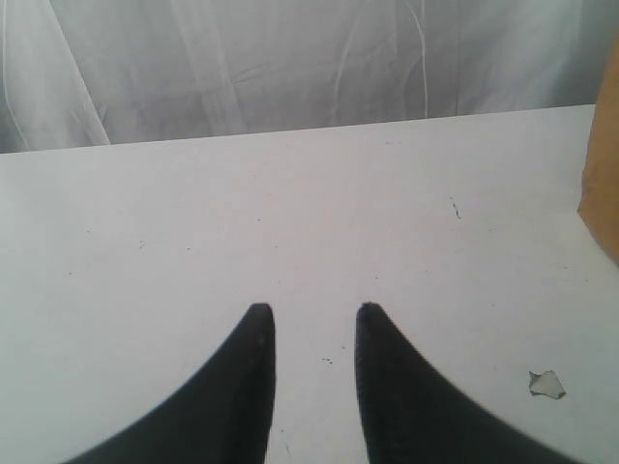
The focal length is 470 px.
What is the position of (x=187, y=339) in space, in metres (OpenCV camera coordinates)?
(-0.095, 0.102, 0.376)

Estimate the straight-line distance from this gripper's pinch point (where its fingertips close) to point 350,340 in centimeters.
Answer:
24.6

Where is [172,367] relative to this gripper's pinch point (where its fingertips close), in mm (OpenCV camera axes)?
(-101, 84, 232)

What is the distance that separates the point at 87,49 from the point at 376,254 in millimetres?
615

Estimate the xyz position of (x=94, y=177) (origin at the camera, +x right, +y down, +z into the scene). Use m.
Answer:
(-0.307, -0.048, 0.689)

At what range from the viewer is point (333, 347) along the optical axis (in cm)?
35.1

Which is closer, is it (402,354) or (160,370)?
(402,354)

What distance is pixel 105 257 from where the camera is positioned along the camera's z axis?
19.56 inches

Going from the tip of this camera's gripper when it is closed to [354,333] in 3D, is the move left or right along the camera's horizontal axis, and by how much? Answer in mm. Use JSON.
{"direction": "right", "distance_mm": 34}

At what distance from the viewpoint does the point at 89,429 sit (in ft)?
1.026

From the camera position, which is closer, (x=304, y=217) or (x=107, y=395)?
(x=107, y=395)

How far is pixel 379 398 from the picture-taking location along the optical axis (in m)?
0.090

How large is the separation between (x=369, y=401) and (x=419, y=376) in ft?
0.065

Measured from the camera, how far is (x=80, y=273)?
0.477 metres

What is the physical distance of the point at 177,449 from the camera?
6.1 centimetres

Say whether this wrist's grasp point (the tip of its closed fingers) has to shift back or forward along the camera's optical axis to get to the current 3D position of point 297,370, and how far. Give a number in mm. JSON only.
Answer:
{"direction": "forward", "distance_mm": 216}

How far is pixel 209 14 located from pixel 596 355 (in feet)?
2.197

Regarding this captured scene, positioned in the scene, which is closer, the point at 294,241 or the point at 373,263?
the point at 373,263

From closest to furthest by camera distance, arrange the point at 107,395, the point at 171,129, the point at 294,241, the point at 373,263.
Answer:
the point at 107,395 < the point at 373,263 < the point at 294,241 < the point at 171,129

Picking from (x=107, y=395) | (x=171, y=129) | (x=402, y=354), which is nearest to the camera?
(x=402, y=354)

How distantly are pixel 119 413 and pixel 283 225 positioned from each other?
0.244m

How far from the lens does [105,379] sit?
1.146 ft

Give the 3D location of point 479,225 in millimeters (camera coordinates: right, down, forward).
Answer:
(166, 15, 464)

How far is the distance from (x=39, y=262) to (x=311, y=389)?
34.5 centimetres

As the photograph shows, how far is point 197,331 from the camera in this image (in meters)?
0.383

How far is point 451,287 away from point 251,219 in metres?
0.231

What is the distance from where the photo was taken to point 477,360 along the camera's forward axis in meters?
0.326
